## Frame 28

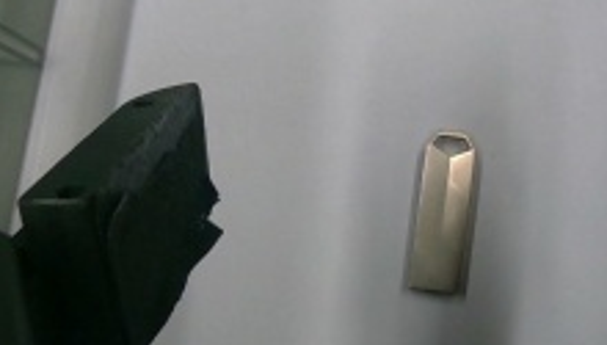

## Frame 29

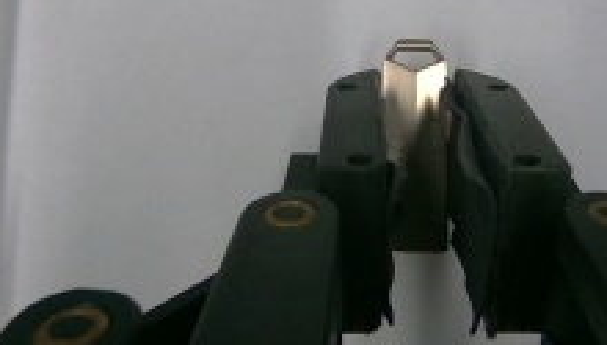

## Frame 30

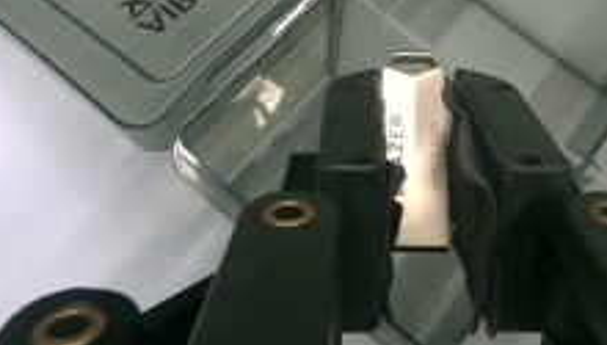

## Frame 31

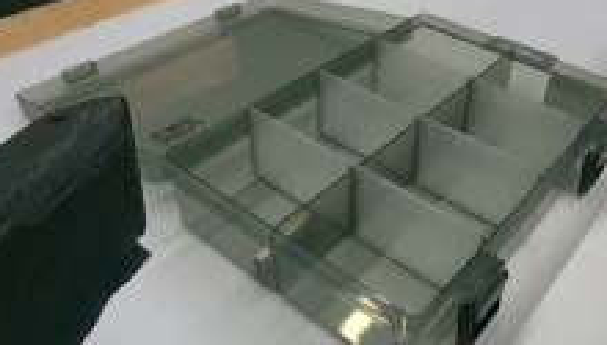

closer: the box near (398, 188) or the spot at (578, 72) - The box near (398, 188)
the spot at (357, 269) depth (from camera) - 26 cm
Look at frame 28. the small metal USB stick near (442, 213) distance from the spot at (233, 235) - 5 cm
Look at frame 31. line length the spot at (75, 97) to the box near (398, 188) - 22 cm
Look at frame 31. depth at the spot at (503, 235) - 22 cm
